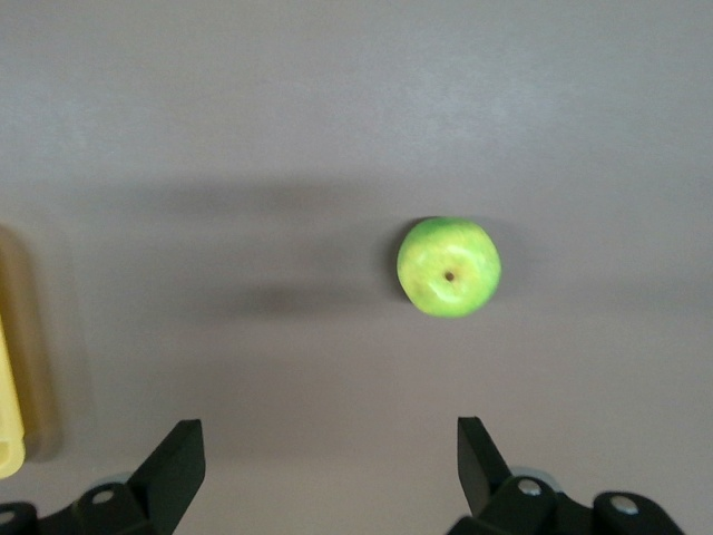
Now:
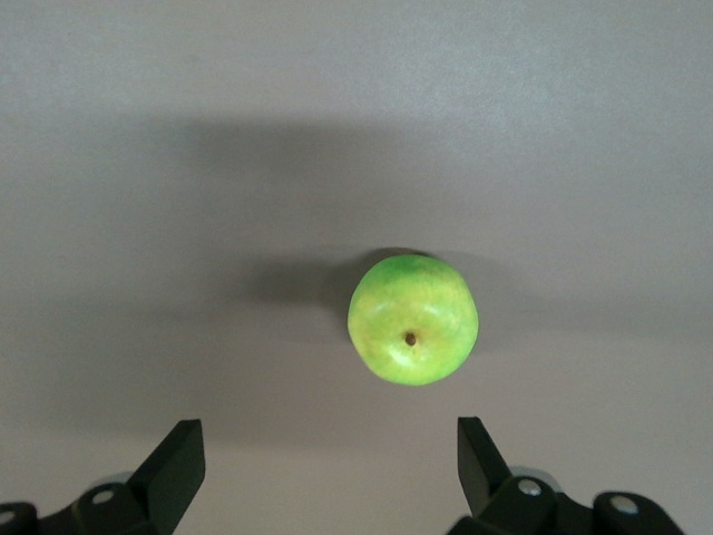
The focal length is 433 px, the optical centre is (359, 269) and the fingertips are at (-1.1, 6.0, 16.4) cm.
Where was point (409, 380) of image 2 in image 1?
[450, 311]
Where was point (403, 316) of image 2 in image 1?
[443, 257]
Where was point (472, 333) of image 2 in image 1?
[498, 269]
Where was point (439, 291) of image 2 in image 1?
[469, 236]
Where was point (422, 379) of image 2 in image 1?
[461, 309]
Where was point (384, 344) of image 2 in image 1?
[430, 282]
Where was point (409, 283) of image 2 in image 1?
[445, 231]
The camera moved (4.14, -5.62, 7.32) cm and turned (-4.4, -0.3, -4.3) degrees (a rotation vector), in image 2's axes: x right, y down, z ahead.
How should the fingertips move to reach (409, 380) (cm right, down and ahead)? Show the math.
In image 1: (450, 311)
Lens distortion: small
With the camera's turn undone = (450, 311) rotated by (4.4, 0.3, 4.3) degrees = (450, 284)
Shift in y = 284 - 380 = -96 px
Pixels from centre = 284 - 269 = 15 px
Depth = (focal length * move down - pixels from centre * move ahead) / shift = (433 * (-5.62) - 15 * 7.32) / (-96) = (-2433.46 - 109.8) / (-96) = -2543.26 / (-96) = 26.5 cm
Right of the camera = (x - centre x) * depth / focal length = (409 - 359) * 26.5 / 433 = 3.1 cm
Down from the camera = (y - centre y) * depth / focal length = (380 - 269) * 26.5 / 433 = 6.8 cm
From the fingertips = (right, down, depth) - fingertips = (3.1, 6.8, 26.5) - (-1.1, 6.0, 16.4) = (4.2, 0.8, 10.1) cm
Is that point where the fingertips would close? no
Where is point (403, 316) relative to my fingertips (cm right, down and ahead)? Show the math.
In image 1: (443, 257)
Lens distortion: small
With the camera's turn undone = (443, 257) rotated by (4.4, 0.3, 4.3) degrees = (448, 230)
Shift in y = 230 - 316 = -86 px
Pixels from centre = 230 - 269 = -39 px
Depth = (focal length * move down - pixels from centre * move ahead) / shift = (433 * (-5.62) - (-39) * 7.32) / (-86) = (-2433.46 - (-285.48)) / (-86) = -2147.98 / (-86) = 25.0 cm
Right of the camera = (x - centre x) * depth / focal length = (403 - 359) * 25.0 / 433 = 2.5 cm
Down from the camera = (y - centre y) * depth / focal length = (316 - 269) * 25.0 / 433 = 2.7 cm
From the fingertips = (right, down, depth) - fingertips = (2.5, 2.7, 25.0) - (-1.1, 6.0, 16.4) = (3.6, -3.3, 8.6) cm
Is that point where the fingertips would close? no
